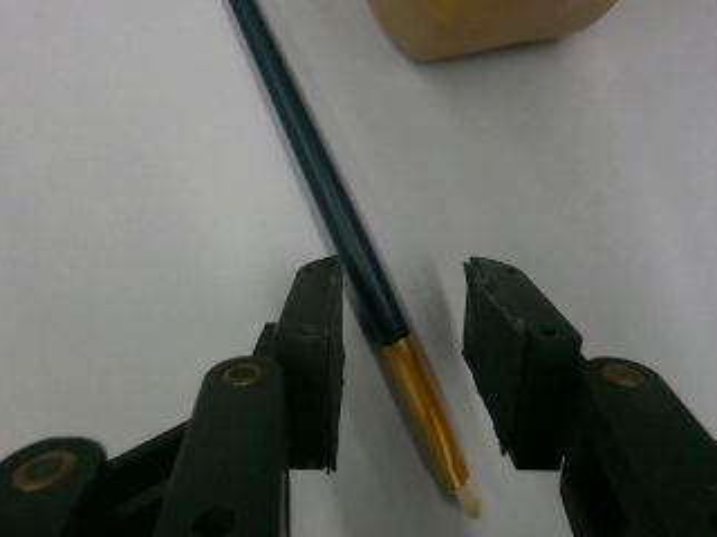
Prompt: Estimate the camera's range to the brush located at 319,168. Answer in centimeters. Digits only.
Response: 11.4

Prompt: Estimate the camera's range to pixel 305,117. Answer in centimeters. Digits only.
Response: 11.6

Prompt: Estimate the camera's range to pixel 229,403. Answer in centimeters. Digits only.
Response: 6.1

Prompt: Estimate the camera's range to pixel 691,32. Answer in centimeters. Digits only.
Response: 12.9

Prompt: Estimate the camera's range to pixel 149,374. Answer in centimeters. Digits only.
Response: 11.2

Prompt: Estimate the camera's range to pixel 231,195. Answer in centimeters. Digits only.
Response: 11.7

